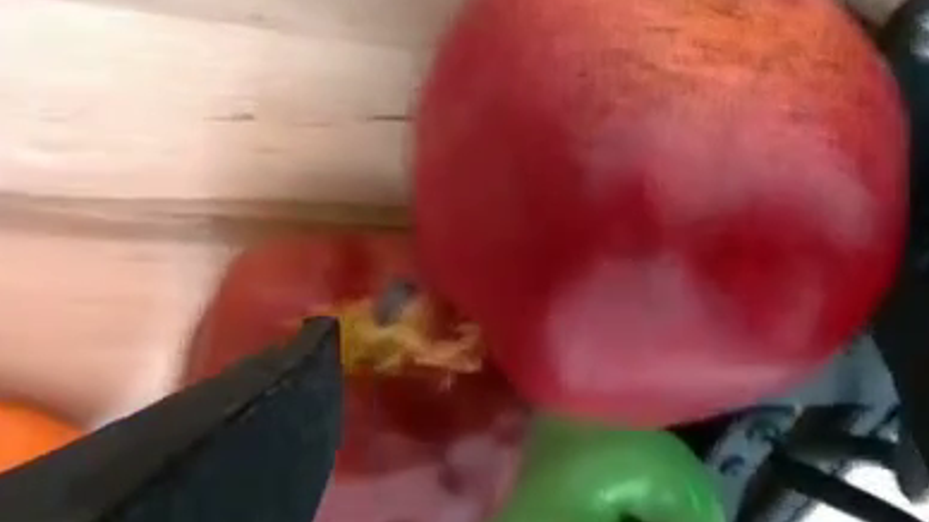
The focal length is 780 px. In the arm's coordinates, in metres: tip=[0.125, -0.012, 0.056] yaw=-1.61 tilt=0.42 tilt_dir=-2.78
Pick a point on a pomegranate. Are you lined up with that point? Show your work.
Pomegranate: at (664, 173)
Going straight down, the gripper lands at: (637, 345)
Offset right in the image ≈ 0.004 m
Offset up in the image ≈ 0.024 m
Image right, in the arm's axes = (cos(yaw), sin(yaw)) = (cos(-1.61), sin(-1.61)) = (-0.039, -0.999)
Image up, in the arm's axes = (-sin(yaw), cos(yaw)) = (0.999, -0.039)
Move = offset right * image right + offset up * image up = 0.004 * (-0.039, -0.999) + 0.024 * (0.999, -0.039) = (0.024, -0.005) m
Target = tip + move = (0.125, -0.012) + (0.024, -0.005) = (0.149, -0.017) m
Length of the move = sqrt(0.024^2 + (-0.005)^2) = 0.025 m
Lined up (within 0.02 m)? 0.025 >= 0.02, so no
